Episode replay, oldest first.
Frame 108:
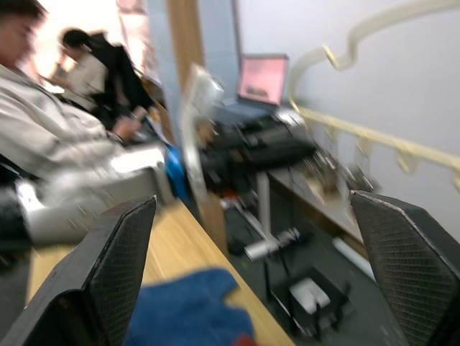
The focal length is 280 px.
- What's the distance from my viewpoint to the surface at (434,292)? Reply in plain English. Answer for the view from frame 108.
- The depth is 6.4 cm.
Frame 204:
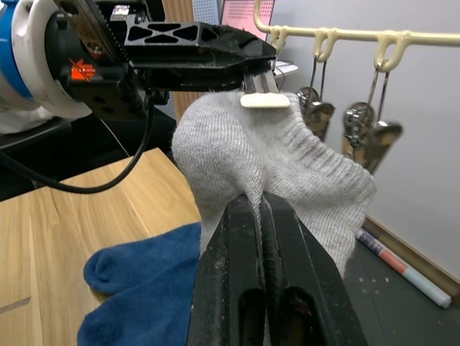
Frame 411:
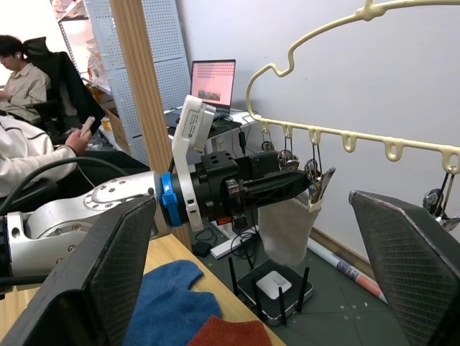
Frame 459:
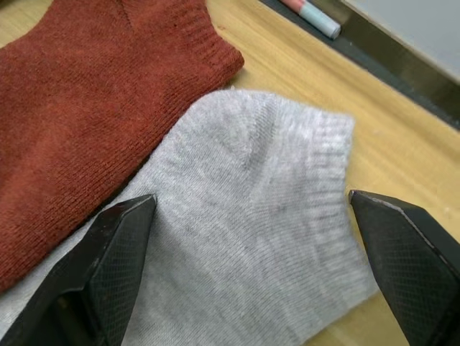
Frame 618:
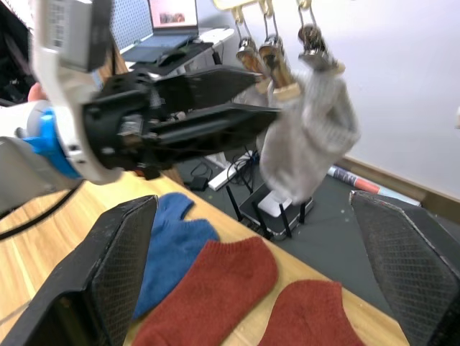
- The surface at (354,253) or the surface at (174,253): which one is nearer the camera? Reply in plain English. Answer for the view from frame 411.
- The surface at (174,253), it seems.
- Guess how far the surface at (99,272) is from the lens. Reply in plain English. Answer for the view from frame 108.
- About 6.2 cm.
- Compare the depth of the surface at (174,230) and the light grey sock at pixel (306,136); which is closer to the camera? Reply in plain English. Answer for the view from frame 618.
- The light grey sock at pixel (306,136) is the nearer one.
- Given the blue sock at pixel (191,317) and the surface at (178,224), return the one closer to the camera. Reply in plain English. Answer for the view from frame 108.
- The blue sock at pixel (191,317) sits closer.
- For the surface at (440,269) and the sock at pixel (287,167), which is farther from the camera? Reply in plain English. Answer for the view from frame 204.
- Probably the surface at (440,269).
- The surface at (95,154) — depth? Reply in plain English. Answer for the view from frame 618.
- Somewhere near 16.2 cm.
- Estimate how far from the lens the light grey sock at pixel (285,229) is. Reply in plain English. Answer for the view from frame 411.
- Maybe 31.3 cm.
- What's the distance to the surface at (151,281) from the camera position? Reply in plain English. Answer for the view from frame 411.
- The depth is 42.0 cm.
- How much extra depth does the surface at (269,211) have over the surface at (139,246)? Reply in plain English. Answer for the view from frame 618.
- 95.0 cm farther.
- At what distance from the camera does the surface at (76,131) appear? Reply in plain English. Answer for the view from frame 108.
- 90.0 cm or so.
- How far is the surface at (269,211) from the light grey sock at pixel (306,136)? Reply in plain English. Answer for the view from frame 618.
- ~80.7 cm
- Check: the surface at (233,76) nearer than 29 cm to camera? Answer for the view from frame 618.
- yes
